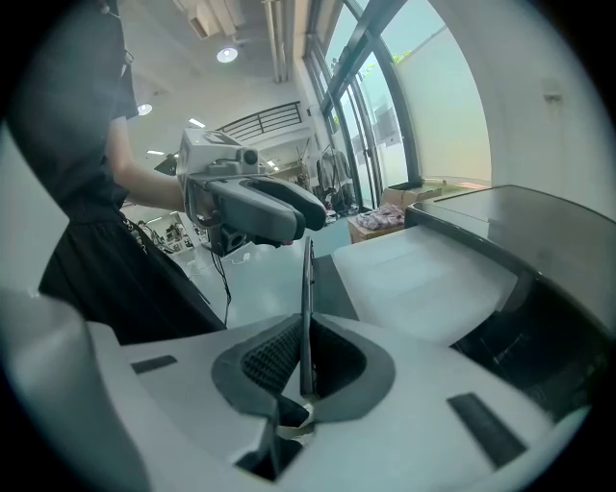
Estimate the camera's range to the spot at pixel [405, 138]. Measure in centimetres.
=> 110.8 centimetres, roughly.
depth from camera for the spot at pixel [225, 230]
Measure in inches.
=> About 6.3 inches.
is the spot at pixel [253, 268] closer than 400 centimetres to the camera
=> Yes.
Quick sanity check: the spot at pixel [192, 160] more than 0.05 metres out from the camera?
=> Yes.
